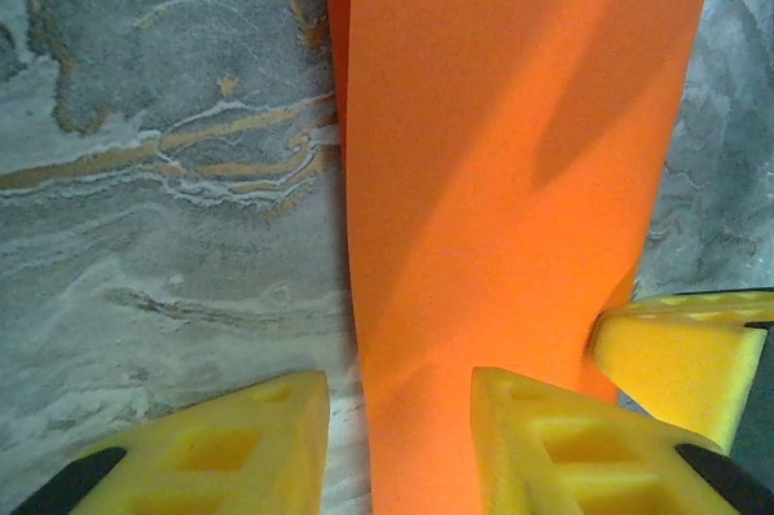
For the fingers to line up with the paper at (x=513, y=126), the hand should shift 0.023 m right.
The axial distance from the jaws to the paper at (x=513, y=126) is 0.030 m.
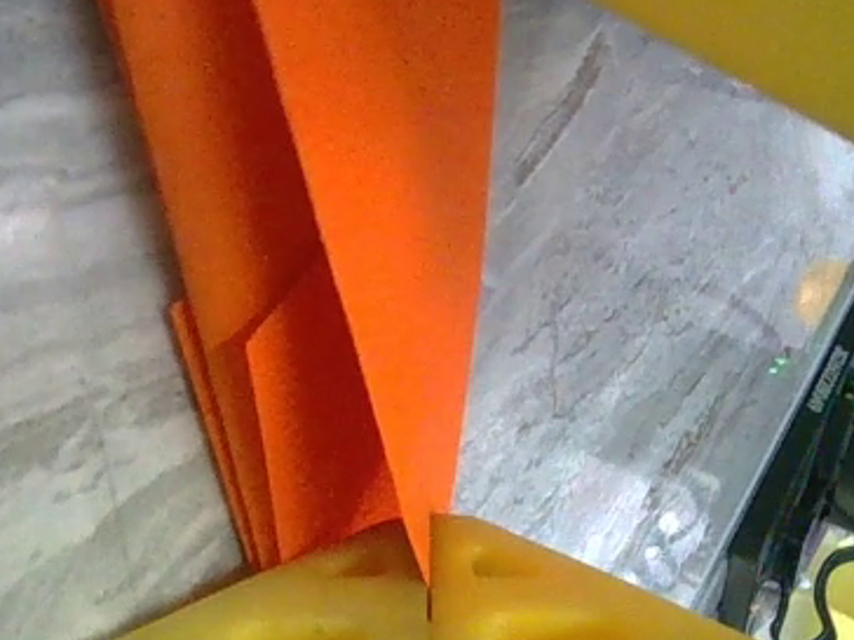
For the fingers to line up with the paper at (x=329, y=179), the hand should shift 0.007 m left.
